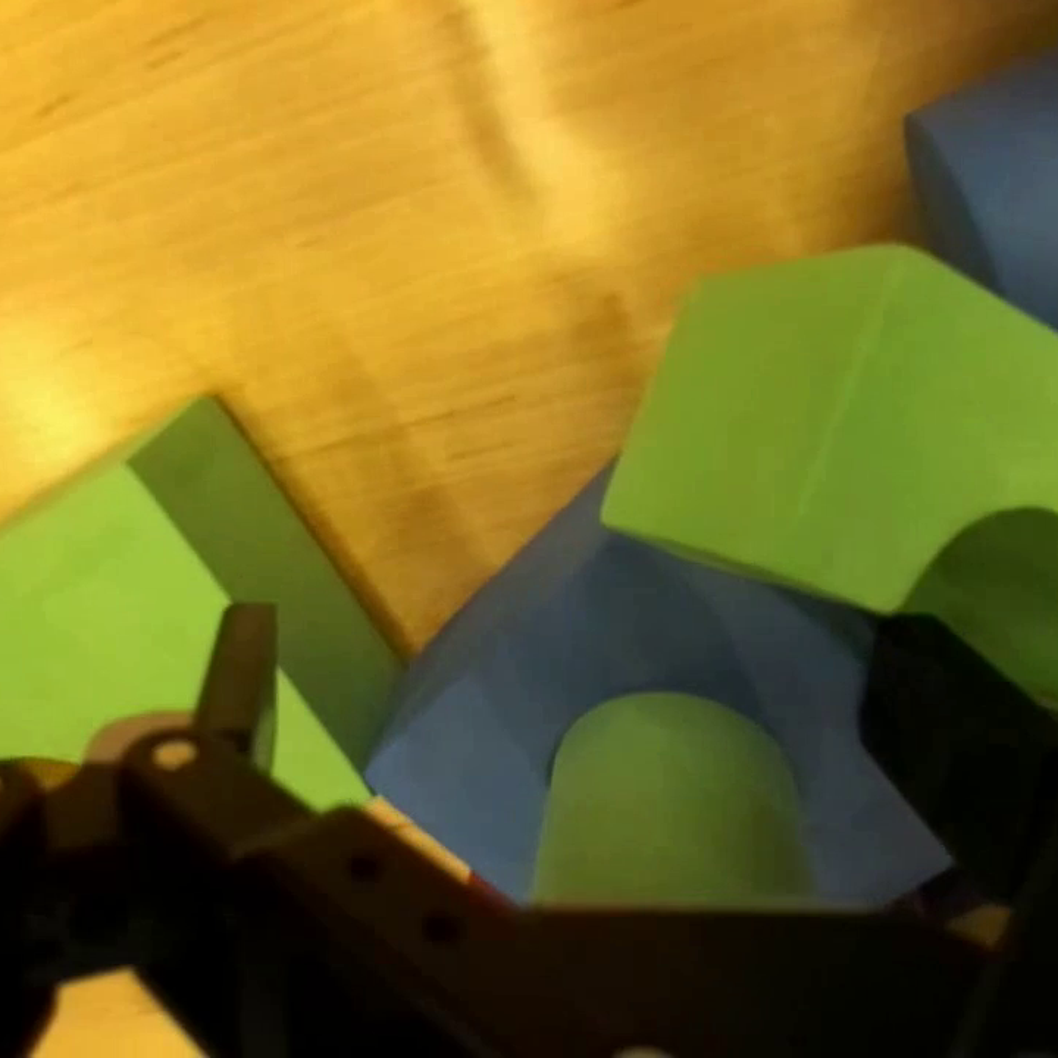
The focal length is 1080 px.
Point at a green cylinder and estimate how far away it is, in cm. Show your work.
Location: (676, 808)
Edge pixels: (548, 797), (797, 803)
Apparent size = sqrt((797 - 548)^2 + (803 - 797)^2) = 249 px
True size ≈ 3.4 cm
Depth = focal length * true size / apparent size = 1080 * 3.4 / 249 = 14.7 cm
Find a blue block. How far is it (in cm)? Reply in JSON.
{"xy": [487, 684], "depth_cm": 17.5}
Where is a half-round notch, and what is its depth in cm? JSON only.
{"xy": [1038, 598], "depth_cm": 14.0}
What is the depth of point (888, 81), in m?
0.158
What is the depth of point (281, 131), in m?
0.183
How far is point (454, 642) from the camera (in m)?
0.195
